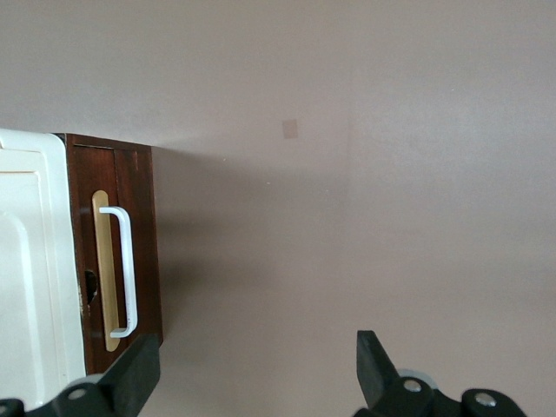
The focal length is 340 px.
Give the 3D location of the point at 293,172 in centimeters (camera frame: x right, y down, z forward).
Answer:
(2.0, -6.5, 54.2)

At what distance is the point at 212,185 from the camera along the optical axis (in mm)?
552

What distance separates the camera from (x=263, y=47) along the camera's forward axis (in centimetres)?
51.8

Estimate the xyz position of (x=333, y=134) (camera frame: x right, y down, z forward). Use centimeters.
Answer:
(8.3, -12.4, 53.1)

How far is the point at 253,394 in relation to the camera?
0.602 m

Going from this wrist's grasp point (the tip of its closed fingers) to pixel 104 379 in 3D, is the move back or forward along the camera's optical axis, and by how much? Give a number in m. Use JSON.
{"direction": "back", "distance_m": 0.051}

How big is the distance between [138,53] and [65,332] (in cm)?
41.7

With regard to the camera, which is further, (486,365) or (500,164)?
(486,365)

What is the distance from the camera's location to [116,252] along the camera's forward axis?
17.13 inches

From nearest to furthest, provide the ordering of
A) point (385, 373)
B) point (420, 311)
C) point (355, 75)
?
point (385, 373) → point (355, 75) → point (420, 311)

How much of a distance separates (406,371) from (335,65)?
0.522 meters

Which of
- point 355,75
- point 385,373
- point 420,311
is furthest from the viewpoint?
point 420,311

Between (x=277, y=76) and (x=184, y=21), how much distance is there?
0.550 ft

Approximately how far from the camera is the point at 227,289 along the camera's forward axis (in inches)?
22.68

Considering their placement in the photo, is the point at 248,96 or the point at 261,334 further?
the point at 261,334

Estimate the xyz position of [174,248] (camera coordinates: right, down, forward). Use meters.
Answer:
(-0.180, 0.059, 0.570)

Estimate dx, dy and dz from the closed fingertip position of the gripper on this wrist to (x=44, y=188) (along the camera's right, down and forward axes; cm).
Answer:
(-21.8, -7.7, 16.3)

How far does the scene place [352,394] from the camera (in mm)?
592

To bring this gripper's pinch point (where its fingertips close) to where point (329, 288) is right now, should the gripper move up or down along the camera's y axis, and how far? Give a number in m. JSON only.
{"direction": "down", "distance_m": 0.075}

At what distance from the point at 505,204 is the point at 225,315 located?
49.4 centimetres

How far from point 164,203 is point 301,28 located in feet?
1.156

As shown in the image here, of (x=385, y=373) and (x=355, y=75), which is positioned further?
(x=355, y=75)

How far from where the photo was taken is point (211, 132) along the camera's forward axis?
0.540m

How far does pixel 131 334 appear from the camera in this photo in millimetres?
485

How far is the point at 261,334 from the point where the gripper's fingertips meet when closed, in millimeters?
451

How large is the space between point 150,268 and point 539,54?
2.229 feet

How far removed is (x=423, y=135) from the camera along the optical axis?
524mm
